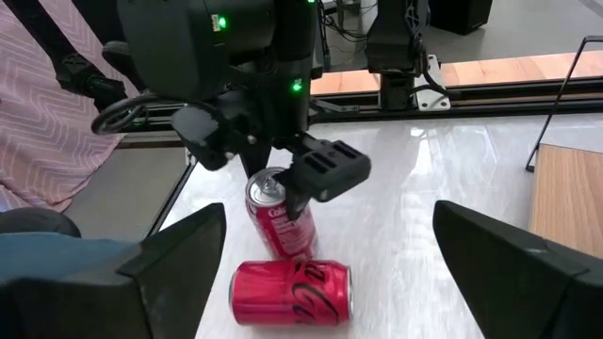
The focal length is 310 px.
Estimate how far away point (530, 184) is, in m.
0.397
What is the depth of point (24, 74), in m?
1.695
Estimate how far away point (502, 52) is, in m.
2.046
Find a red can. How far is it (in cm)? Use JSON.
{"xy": [285, 292], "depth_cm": 29.7}
